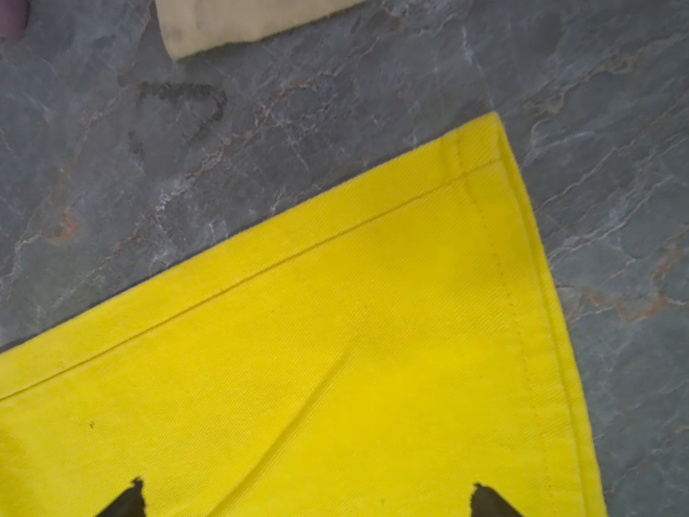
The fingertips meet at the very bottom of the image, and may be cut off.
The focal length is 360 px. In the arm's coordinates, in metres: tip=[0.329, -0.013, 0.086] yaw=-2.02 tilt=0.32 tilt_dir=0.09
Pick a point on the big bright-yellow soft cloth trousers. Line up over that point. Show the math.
Big bright-yellow soft cloth trousers: pixel (339, 370)
Going straight down, the gripper lands at: (331, 394)
Gap right in the picture ≈ 0.003 m
Gap up in the picture ≈ 0.012 m
Picture right, in the arm's axes = (cos(yaw), sin(yaw)) = (cos(-2.02), sin(-2.02)) = (-0.434, -0.901)
Picture up, in the arm's axes = (-sin(yaw), cos(yaw)) = (0.901, -0.434)
Move = gap right × picture right + gap up × picture up = 0.003 × (-0.434, -0.901) + 0.012 × (0.901, -0.434) = (0.010, -0.008) m
Goal = tip + move = (0.329, -0.013) + (0.010, -0.008) = (0.339, -0.021) m
Length of the move = √(0.010² + (-0.008)²) = 0.013 m
Lined up to begin with (within 0.02 m)? 0.013 < 0.02, so yes
